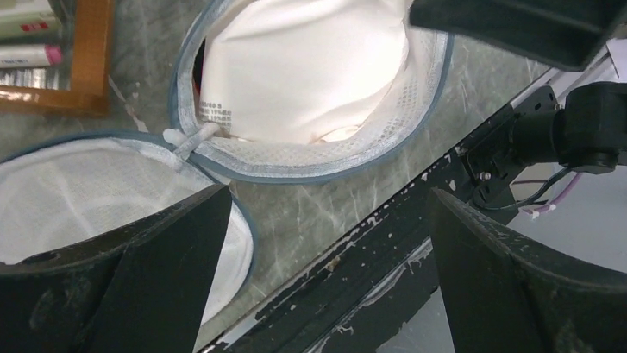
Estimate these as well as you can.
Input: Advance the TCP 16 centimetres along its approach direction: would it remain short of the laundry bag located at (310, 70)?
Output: No
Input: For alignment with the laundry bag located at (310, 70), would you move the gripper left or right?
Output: Left
